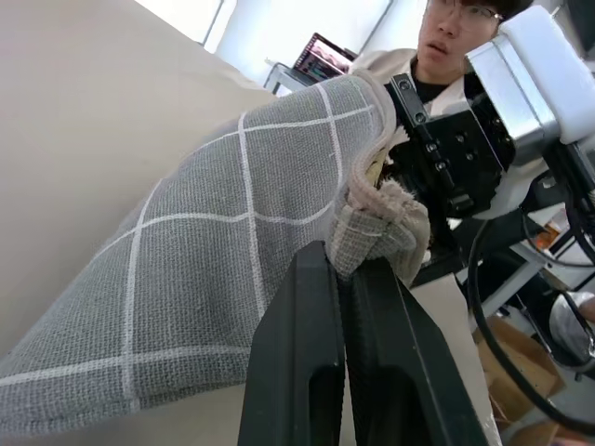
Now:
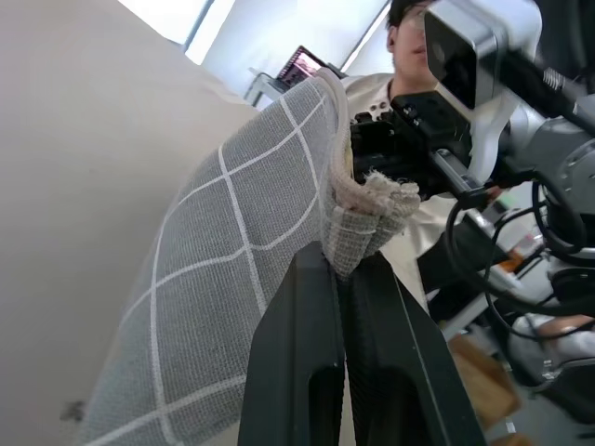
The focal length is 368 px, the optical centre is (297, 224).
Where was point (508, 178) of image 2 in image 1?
moved
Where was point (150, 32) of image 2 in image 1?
[164, 26]
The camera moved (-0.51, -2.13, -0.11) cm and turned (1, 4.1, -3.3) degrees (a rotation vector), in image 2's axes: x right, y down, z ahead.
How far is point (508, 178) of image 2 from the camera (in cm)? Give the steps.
In image 1: it moved, so can't triangulate
Depth ≈ 21.2 cm
